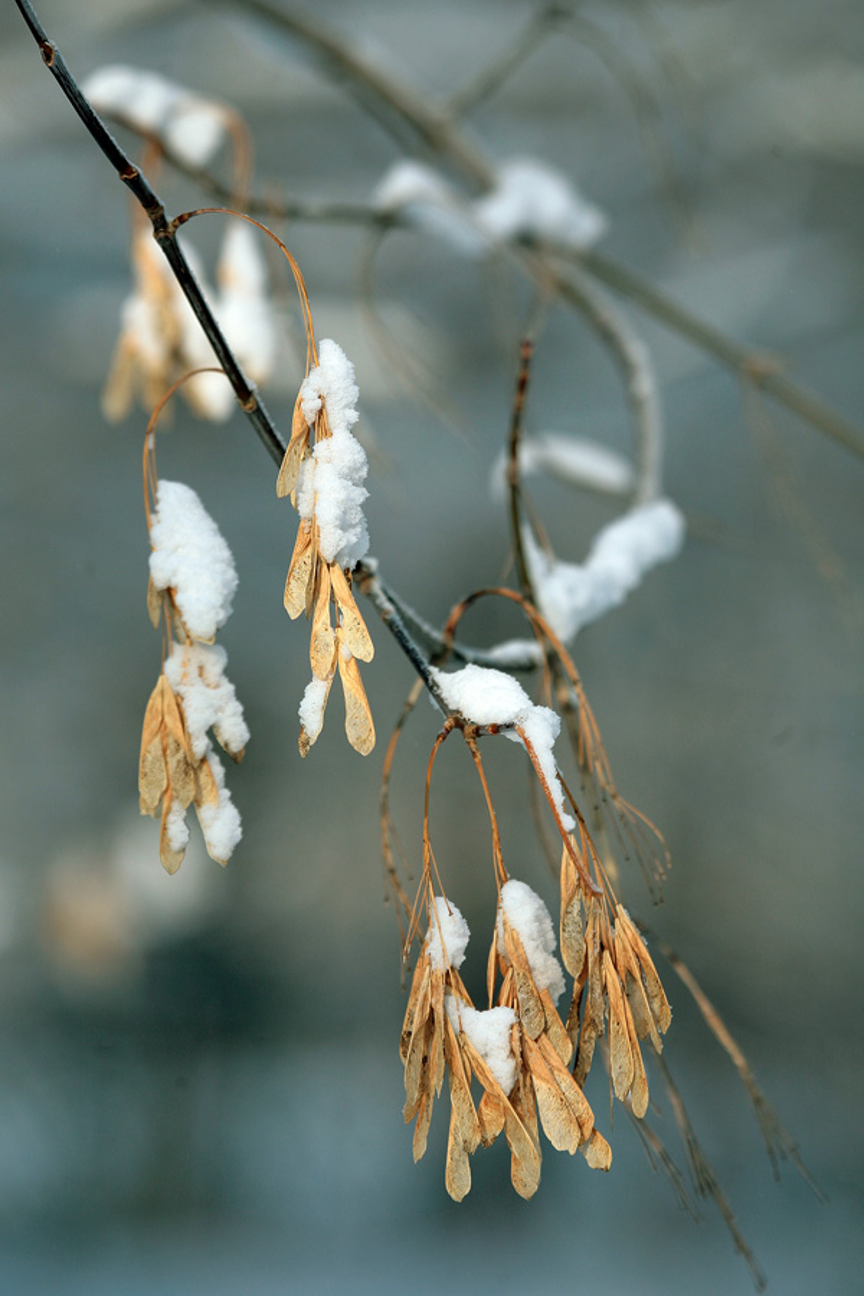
Tip to tip, the maple seed cluster at column 323, row 578 measures about 7.9 centimetres.
The distance from the camera to the tan seed pod at column 618, row 1033 is 21.1 centimetres.
In the real world, the longest dimension of the tan seed pod at column 618, row 1033 is about 3.1 centimetres.
